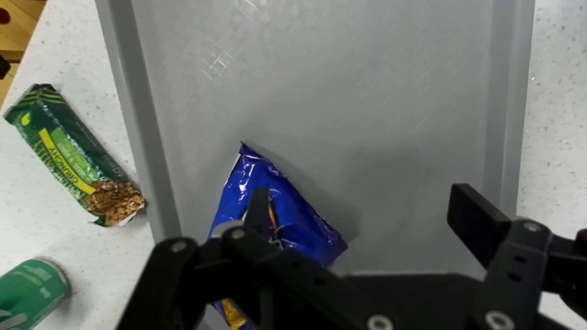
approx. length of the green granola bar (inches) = 5
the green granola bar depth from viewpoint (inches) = 11
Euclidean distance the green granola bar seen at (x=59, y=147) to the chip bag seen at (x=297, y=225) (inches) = 8
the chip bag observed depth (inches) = 10
